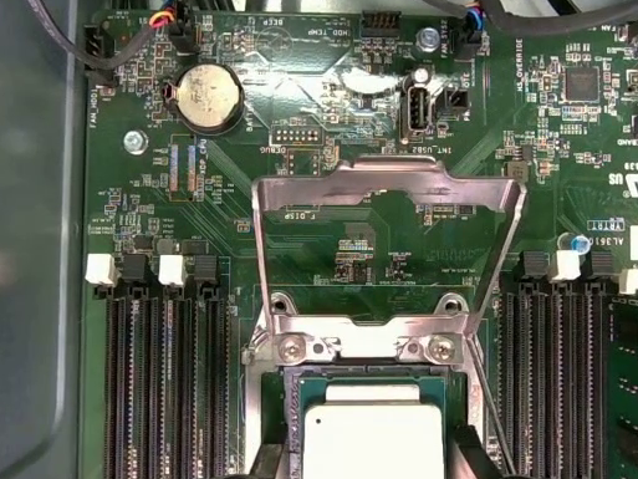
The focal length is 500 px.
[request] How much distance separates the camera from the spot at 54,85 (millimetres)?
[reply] Somewhere near 145 millimetres.
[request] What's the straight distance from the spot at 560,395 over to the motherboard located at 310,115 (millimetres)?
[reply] I'd say 120 millimetres.
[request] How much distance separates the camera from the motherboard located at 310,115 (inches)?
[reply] About 6.3 inches.
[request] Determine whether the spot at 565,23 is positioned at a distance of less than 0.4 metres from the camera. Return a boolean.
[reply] True
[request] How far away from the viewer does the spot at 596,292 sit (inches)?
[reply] I'd say 5.8 inches.
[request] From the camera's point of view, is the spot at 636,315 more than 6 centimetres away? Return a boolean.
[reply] True
